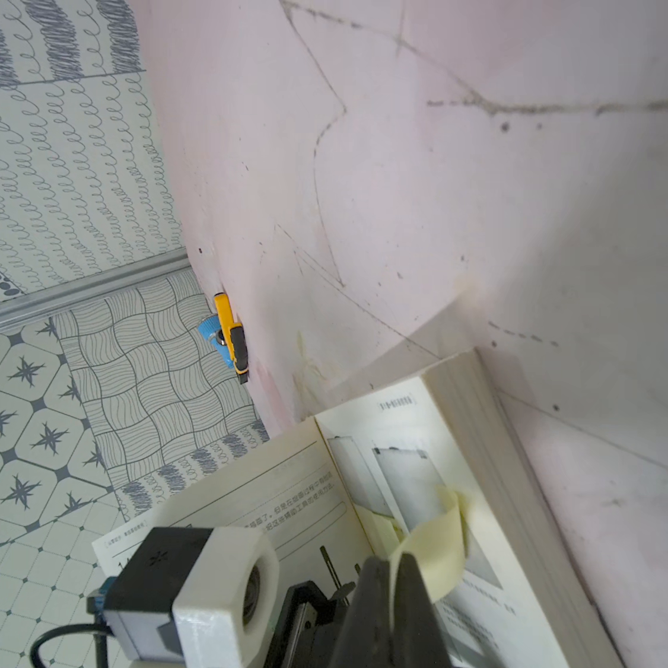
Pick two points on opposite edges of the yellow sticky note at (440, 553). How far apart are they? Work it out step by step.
True size: about 2.1 cm
Edges: (409, 532), (464, 570)
Size in pixels = sqrt((464 - 409)^2 + (570 - 532)^2) = 67 px
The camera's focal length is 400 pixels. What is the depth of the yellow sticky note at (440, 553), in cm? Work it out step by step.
Distance from the camera = focal length * true size / size in pixels = 400 * 2.1 / 67 = 12.5 cm
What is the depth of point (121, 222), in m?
0.637
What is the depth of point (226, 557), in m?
0.149
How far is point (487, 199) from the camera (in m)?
0.093
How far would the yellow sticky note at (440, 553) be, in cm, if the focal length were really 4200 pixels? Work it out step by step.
Distance from the camera = focal length * true size / size in pixels = 4200 * 2.1 / 67 = 131.6 cm
